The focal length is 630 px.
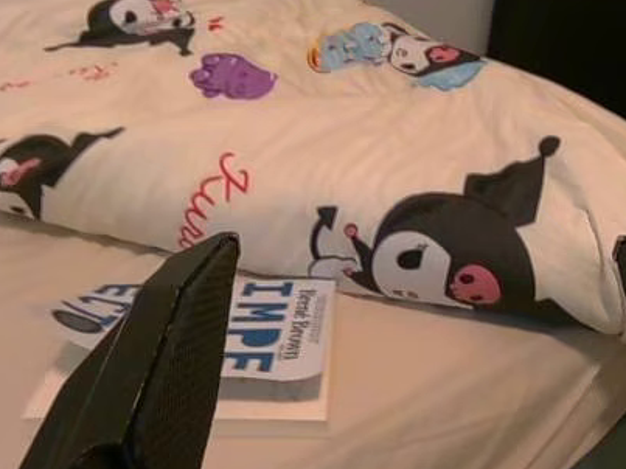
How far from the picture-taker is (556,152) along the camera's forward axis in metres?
0.493

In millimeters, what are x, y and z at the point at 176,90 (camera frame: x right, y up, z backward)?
(-162, 172, -757)

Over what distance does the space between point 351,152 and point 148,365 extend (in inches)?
18.49

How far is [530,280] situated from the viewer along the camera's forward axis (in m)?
0.460

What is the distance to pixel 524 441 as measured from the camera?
0.502 metres

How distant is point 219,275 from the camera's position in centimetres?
10.5

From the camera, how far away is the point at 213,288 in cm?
10.1

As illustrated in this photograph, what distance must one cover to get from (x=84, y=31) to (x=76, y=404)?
0.945 m

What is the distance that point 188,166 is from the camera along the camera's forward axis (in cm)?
55.7

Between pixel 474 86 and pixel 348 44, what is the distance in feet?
1.019

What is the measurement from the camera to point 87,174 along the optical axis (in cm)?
57.8

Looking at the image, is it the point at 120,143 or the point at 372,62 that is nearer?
the point at 120,143

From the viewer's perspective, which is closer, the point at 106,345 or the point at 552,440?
the point at 106,345

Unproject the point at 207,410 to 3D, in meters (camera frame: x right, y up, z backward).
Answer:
(-0.015, -0.025, -0.095)

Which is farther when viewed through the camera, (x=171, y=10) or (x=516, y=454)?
(x=171, y=10)

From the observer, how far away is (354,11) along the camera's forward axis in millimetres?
949

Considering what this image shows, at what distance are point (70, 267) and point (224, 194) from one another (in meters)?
0.166

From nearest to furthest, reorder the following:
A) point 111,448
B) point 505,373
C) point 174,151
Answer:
point 111,448, point 505,373, point 174,151

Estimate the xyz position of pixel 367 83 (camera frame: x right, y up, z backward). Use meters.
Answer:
(0.070, 0.192, -0.781)

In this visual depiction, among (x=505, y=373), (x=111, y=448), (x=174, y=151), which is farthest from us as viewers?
(x=174, y=151)

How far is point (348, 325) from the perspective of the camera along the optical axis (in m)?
0.512

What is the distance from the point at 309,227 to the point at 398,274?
8.2cm

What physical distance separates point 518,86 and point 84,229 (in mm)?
431
